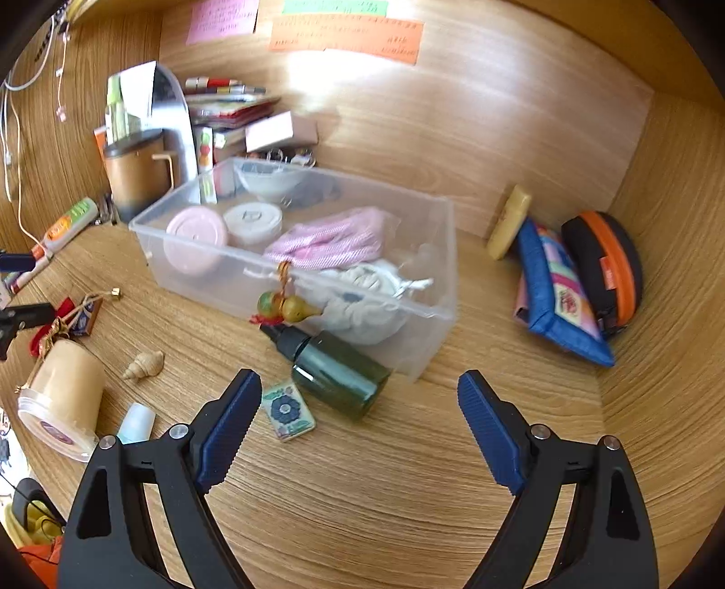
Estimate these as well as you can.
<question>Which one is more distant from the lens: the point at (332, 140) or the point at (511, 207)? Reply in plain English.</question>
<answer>The point at (332, 140), I'd say.</answer>
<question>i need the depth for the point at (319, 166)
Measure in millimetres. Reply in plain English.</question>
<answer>378 millimeters from the camera.</answer>
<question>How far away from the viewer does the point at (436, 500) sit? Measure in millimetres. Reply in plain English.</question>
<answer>Roughly 144 millimeters.</answer>
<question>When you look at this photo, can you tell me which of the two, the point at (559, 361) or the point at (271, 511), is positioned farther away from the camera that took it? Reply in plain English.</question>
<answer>My answer is the point at (559, 361).</answer>
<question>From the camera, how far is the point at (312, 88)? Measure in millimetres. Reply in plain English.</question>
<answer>About 301 millimeters.</answer>
